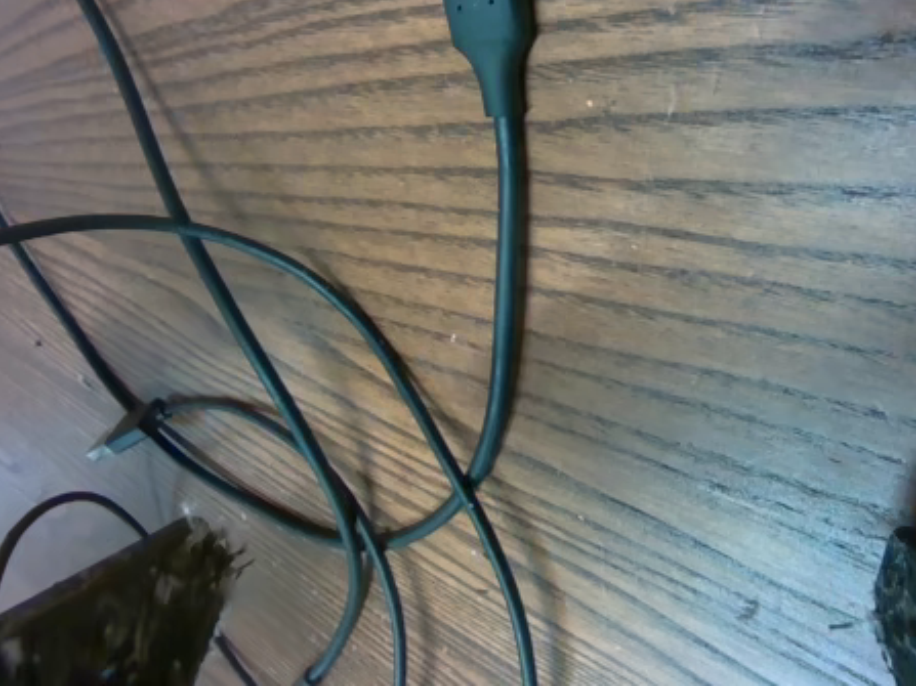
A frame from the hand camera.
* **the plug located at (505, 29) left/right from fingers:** 0.009 m left
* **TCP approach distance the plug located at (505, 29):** 0.045 m
